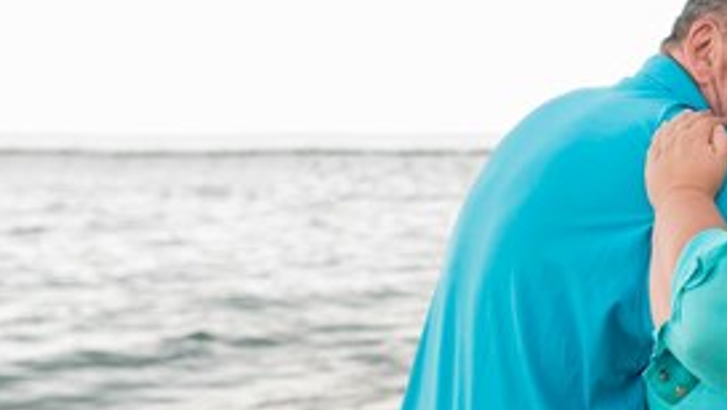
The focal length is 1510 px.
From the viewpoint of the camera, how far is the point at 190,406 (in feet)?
37.8

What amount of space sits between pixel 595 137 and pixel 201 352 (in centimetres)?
1222

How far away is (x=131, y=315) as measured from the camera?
16.8m

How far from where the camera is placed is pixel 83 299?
18.5m

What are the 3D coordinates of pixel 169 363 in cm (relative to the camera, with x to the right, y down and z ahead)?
(-177, 144, 1367)

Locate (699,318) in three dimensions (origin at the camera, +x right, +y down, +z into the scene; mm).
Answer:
(416, 142, 1927)

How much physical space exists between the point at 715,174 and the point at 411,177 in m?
68.5

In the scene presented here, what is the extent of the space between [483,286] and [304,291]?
56.4 ft

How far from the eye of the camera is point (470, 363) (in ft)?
7.70

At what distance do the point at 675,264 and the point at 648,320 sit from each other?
190mm

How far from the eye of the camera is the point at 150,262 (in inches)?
951

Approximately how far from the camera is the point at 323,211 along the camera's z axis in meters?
39.7

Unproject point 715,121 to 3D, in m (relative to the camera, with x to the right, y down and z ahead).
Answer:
(0.49, -0.12, 2.19)

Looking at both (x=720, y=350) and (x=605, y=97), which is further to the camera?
(x=605, y=97)

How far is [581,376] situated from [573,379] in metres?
0.01

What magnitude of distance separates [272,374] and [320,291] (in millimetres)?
6543

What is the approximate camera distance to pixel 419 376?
2612 mm

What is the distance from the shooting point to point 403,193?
171 ft

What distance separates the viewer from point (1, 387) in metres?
12.2
